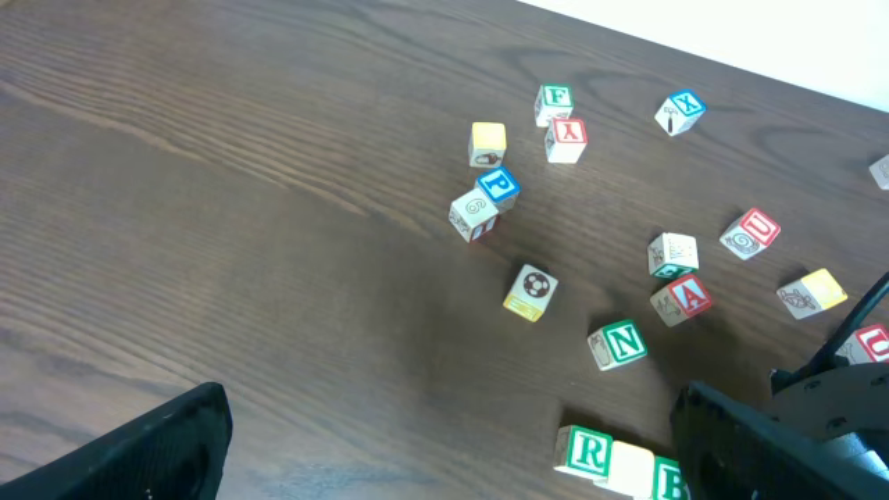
Operator: A tool is carried from the plain-sided block seen at (x=532, y=290) straight over to the yellow-topped block seen at (x=820, y=282). Does it head right or left in the picture?
Robot: right
Operator: Relative to the yellow-topped block seen at (x=820, y=282), does the gripper go away from or toward it when sliding slightly left in the camera's view?
Robot: away from
Operator: Scanning the gripper left-to-right across the camera view, does it line up with the plain-sided block seen at (x=532, y=290) after or before crossing where it is now?
Robot: after
